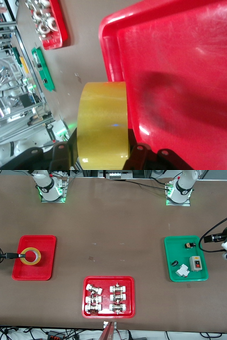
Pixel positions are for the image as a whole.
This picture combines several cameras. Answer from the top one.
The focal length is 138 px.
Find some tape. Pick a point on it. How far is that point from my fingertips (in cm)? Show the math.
Where the fingertips would meet: pixel (105, 135), depth ≈ 16.4 cm
Tape: pixel (103, 120), depth ≈ 13.0 cm
Ahead = object depth - fingertip depth = 13.0 - 16.4 = -3.4 cm
Right of the fingertips ≈ 0.0 cm
Down from the fingertips ≈ -2.6 cm
Total distance = sqrt(ahead^2 + right^2 + down^2) = sqrt((-3.4)^2 + 0.0^2 + (-2.6)^2) = 4.3 cm
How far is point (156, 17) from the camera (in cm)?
18.8
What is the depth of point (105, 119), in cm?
13.0
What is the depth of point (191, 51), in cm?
17.3
